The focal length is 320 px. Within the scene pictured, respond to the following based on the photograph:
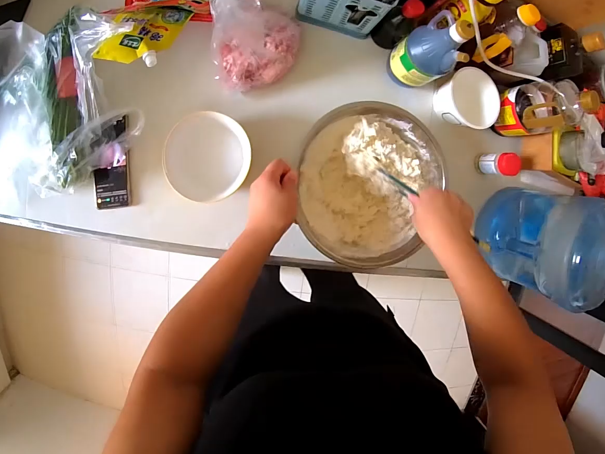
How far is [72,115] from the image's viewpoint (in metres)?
0.419

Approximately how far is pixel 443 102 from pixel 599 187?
0.420m

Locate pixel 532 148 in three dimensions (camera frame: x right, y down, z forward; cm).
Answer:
(49.8, -17.3, 55.1)

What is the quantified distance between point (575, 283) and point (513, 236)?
196 mm

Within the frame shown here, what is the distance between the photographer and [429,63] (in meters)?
0.407

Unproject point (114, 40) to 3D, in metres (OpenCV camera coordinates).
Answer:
(-0.296, -0.281, 0.366)

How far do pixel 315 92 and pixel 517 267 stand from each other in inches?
20.77

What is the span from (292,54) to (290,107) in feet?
0.302

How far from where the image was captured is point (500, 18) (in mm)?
371

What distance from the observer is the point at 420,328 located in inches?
61.20

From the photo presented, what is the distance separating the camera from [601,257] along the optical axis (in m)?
0.327

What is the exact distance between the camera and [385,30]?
0.464m

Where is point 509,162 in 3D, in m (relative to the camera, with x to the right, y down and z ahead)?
(0.371, -0.117, 0.482)

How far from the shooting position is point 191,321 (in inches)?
11.98

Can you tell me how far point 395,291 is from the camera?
1.473m

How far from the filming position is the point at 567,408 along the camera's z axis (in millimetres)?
2114

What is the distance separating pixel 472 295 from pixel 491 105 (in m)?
0.357

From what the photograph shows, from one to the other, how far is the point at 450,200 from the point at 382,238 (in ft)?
0.494
